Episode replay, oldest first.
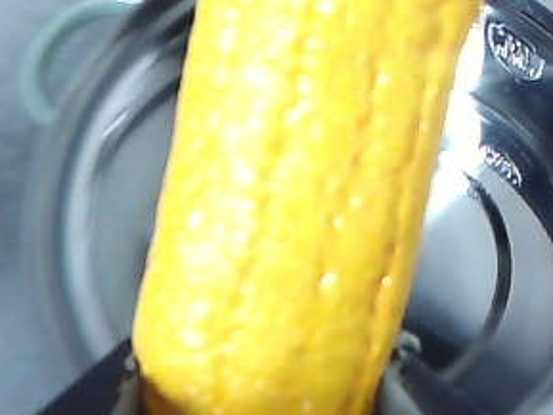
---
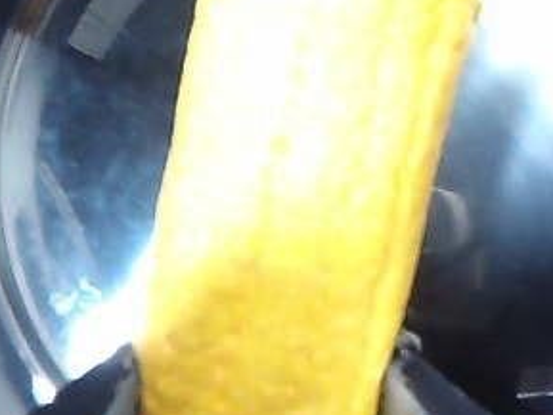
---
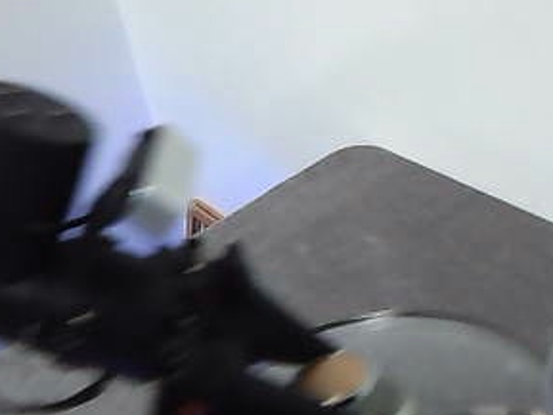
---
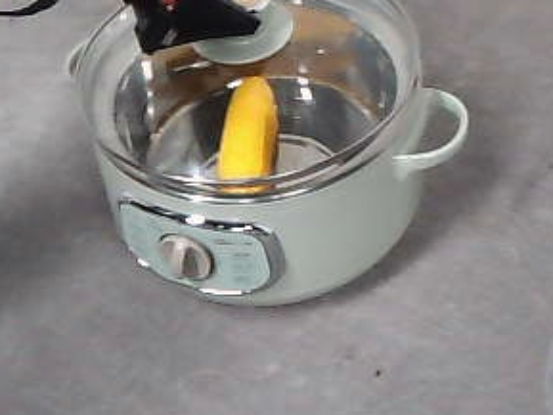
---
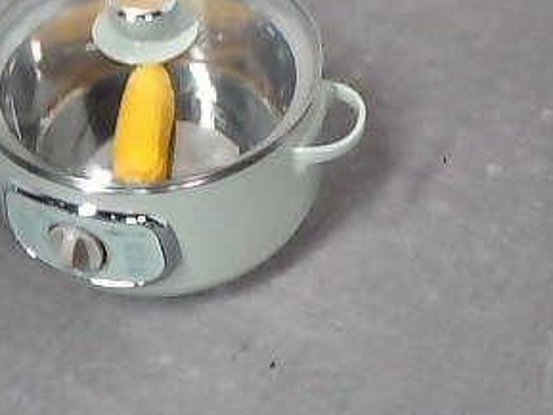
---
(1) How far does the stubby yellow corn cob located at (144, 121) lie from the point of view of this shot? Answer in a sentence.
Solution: I'd say 61.4 centimeters.
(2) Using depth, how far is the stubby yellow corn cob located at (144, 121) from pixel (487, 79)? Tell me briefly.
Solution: Roughly 32.6 centimeters.
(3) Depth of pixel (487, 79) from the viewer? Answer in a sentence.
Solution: I'd estimate 76.9 centimeters.
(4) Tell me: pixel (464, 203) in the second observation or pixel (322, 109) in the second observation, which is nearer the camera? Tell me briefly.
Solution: pixel (322, 109) in the second observation
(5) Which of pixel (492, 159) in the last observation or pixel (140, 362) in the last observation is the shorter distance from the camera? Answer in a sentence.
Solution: The nearer one is pixel (140, 362) in the last observation.
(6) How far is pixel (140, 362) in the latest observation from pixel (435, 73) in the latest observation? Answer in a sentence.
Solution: The distance is about 37.4 centimeters.
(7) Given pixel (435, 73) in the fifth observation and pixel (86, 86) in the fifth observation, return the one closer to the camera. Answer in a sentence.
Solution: Pretty sure it's pixel (86, 86) in the fifth observation.
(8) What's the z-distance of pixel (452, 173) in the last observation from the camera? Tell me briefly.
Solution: Roughly 70.2 centimeters.
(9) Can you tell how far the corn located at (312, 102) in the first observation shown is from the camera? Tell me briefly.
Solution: 10.6 centimeters from the camera.
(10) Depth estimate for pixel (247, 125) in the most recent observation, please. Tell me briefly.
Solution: 67.5 centimeters.
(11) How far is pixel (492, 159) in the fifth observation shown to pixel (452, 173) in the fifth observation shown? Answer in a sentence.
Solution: They're about 3.8 centimeters apart.
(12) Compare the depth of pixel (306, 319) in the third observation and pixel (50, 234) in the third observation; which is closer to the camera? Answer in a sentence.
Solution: That would be pixel (50, 234) in the third observation.
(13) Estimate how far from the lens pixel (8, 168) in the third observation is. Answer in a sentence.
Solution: That's 33.9 centimeters.
